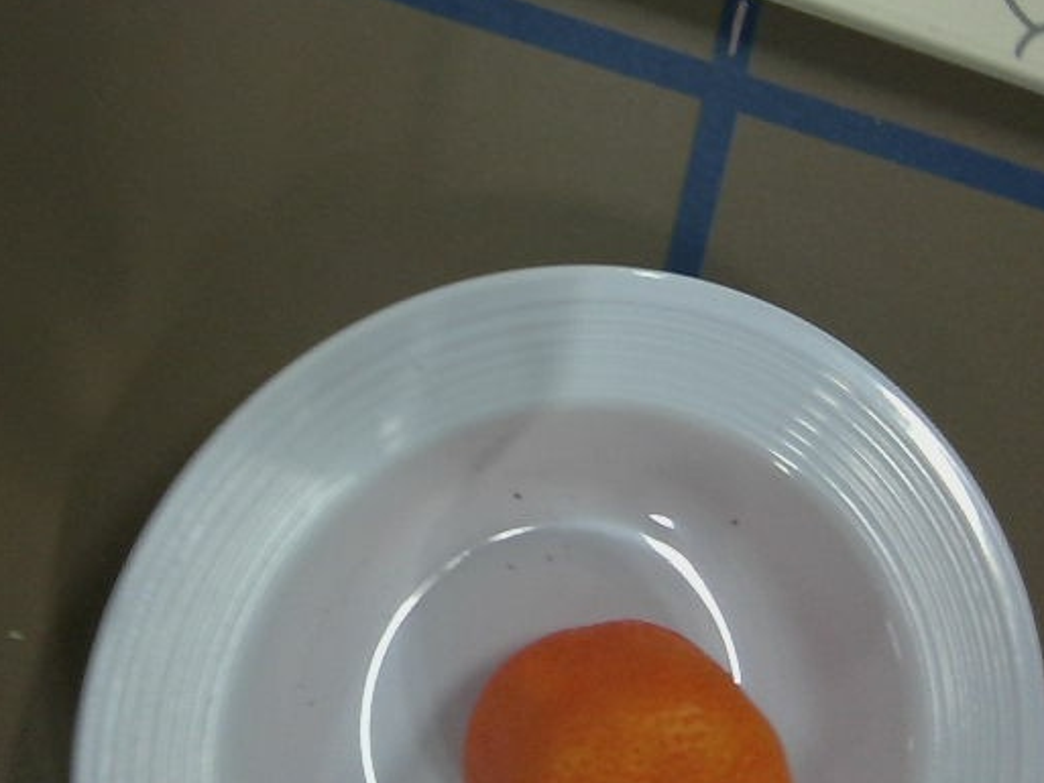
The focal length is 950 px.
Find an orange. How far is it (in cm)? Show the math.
Pixel: (607, 706)
Edges: (477, 704), (754, 704)
Apparent size = 754 − 477 = 277 px
True size ≈ 5.8 cm
Distance from the camera = focal length × true size / apparent size = 950 × 5.8 / 277 = 19.9 cm
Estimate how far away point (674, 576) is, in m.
0.230
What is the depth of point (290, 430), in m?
0.191
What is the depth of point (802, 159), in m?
0.246
